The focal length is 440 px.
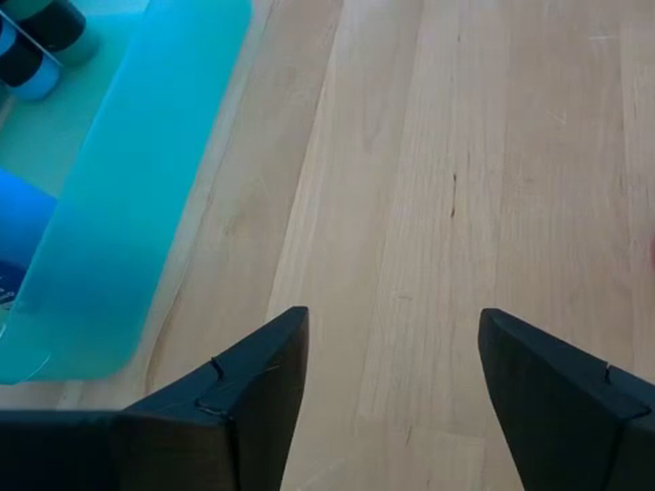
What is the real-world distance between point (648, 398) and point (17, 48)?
349mm

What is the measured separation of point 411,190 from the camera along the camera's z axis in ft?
0.637

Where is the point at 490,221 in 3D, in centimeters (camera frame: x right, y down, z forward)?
(6.7, -1.0, 17.7)

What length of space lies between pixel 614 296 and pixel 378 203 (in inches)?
3.90

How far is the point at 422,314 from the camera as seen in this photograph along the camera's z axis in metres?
0.172

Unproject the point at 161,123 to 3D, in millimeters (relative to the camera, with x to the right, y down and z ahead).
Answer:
(-75, -55, 204)

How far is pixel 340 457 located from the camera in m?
0.161

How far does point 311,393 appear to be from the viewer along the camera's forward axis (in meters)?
0.173

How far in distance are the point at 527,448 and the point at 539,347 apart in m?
0.019

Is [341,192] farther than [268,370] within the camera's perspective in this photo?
Yes

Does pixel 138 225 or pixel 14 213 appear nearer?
pixel 14 213

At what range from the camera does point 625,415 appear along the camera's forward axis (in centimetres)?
5.6

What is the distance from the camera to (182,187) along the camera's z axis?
0.226 metres

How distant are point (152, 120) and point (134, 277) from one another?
0.069 metres

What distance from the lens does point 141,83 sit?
0.188 m

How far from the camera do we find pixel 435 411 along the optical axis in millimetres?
156

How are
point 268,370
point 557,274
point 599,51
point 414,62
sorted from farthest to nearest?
point 414,62, point 599,51, point 557,274, point 268,370
